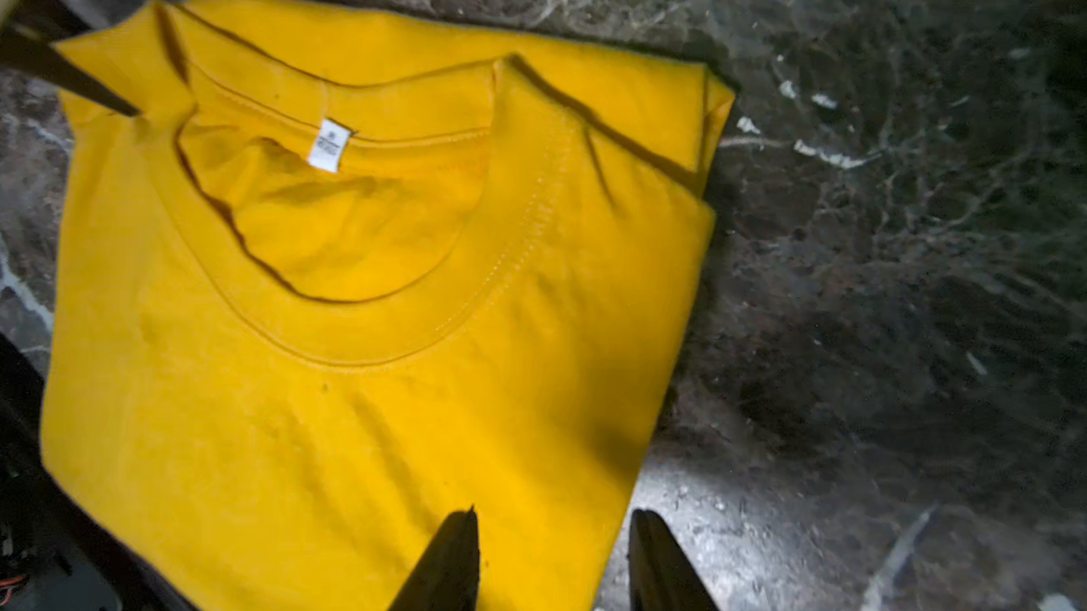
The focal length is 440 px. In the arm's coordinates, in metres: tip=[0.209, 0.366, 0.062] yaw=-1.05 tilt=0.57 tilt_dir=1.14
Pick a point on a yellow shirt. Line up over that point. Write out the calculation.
Yellow shirt: at (352, 352)
Spot straight below the gripper: (593, 456)
Error right in the image ≈ -0.085 m
Error up in the image ≈ 0.023 m
Image right, in the arm's axes = (cos(yaw), sin(yaw)) = (cos(-1.05), sin(-1.05)) = (0.498, -0.867)
Image up, in the arm's axes = (-sin(yaw), cos(yaw)) = (0.867, 0.498)
Move = error right × image right + error up × image up = -0.085 × (0.498, -0.867) + 0.023 × (0.867, 0.498) = (-0.022, 0.085) m
Goal = tip + move = (0.209, 0.366) + (-0.022, 0.085) = (0.187, 0.451) m
Length of the move = √((-0.022)² + 0.085²) = 0.088 m
Lined up to begin with (within 0.02 m)? 0.088 ≥ 0.02, so no
